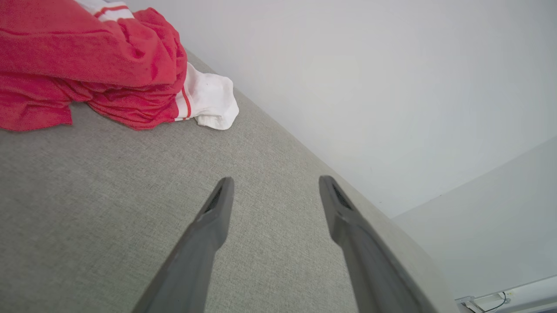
Q: Checking: how far is the spot at pixel (424,98) from my camera right now? Roughly is fine.
A: Maybe 53 centimeters.
Q: What's the distance from my viewpoint to the spot at pixel (414,223)? Roughly is fine.
A: About 82 centimeters from the camera.
Q: Is the spot at pixel (429,210) or is the spot at pixel (252,89) the farther one from the camera?
A: The spot at pixel (429,210) is further away.
Q: How far does the spot at pixel (118,141) lie from the point of view of this shot? Roughly is fine.
A: Somewhere near 17 centimeters.
Q: Please tell me the depth of the spot at pixel (146,280) as seen from the camera. Roughly is fine.
A: It's about 13 centimeters away.
Q: Range to the spot at pixel (95,121)? Roughly is fine.
A: It's roughly 17 centimeters from the lens.
